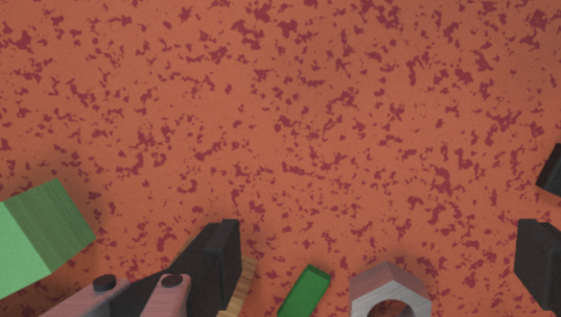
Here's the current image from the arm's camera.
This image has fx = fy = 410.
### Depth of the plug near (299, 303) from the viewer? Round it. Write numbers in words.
twenty-one centimetres

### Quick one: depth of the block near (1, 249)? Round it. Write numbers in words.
nineteen centimetres

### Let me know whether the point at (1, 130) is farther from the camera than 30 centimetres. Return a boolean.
false

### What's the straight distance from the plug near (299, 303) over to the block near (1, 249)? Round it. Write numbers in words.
thirteen centimetres

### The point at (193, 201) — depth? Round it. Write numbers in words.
twenty-one centimetres

